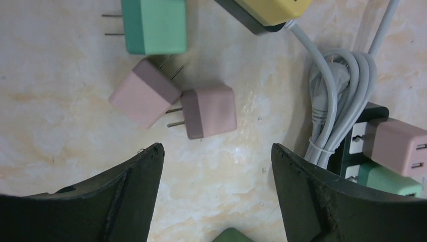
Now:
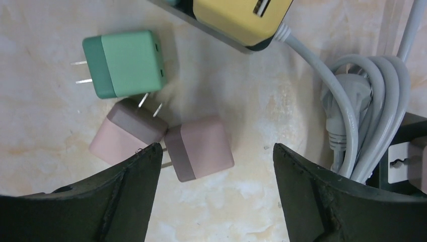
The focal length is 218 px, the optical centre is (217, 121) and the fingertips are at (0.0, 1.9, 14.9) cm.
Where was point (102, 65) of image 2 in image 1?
[136, 20]
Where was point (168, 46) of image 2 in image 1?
[191, 16]
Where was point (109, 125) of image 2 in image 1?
[133, 79]
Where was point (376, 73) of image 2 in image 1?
[355, 65]
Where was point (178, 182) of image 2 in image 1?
[184, 141]
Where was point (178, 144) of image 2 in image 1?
[193, 106]
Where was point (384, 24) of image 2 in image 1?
[361, 29]
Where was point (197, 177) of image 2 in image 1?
[205, 136]
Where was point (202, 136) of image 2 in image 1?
[215, 101]
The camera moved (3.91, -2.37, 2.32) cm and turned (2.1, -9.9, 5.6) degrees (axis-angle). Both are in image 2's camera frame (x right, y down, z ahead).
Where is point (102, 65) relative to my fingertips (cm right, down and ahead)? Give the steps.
In image 1: (136, 20)
Lens distortion: small
With the camera's turn undone = (136, 20) rotated by (-2.1, 9.9, -5.6) degrees = (169, 40)
Shift in x = 169 − 102 = 67 px
Pixels from centre = 169 − 217 = -48 px
Depth = (focal length × move right − pixels from centre × move ahead) / shift = (218 × 3.91 − (-48) × 2.32) / 67 = (852.38 − (-111.36)) / 67 = 963.74 / 67 = 14.4 cm
Right of the camera = (x − centre x) × depth / focal length = (102 − 217) × 14.4 / 218 = -7.6 cm
Down from the camera = (y − centre y) × depth / focal length = (65 − 121) × 14.4 / 218 = -3.7 cm
Offset = (right, down, depth) − fingertips = (-7.6, -3.7, 14.4) − (0.0, 1.9, 14.9) = (-7.6, -5.6, -0.5) cm
Between the fingers? no
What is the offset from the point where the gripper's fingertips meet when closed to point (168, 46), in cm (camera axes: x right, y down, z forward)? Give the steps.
In image 1: (191, 16)
Lens distortion: small
With the camera's turn undone = (191, 16) rotated by (-2.1, 9.9, -5.6) degrees = (219, 28)
Shift in x = 219 − 168 = 51 px
Pixels from centre = 219 − 217 = 2 px
Depth = (focal length × move right − pixels from centre × move ahead) / shift = (218 × 3.91 − 2 × 2.32) / 51 = (852.38 − 4.64) / 51 = 847.74 / 51 = 16.6 cm
Right of the camera = (x − centre x) × depth / focal length = (168 − 217) × 16.6 / 218 = -3.7 cm
Down from the camera = (y − centre y) × depth / focal length = (46 − 121) × 16.6 / 218 = -5.7 cm
Offset = (right, down, depth) − fingertips = (-3.7, -5.7, 16.6) − (0.0, 1.9, 14.9) = (-3.7, -7.6, 1.7) cm
Between the fingers? no
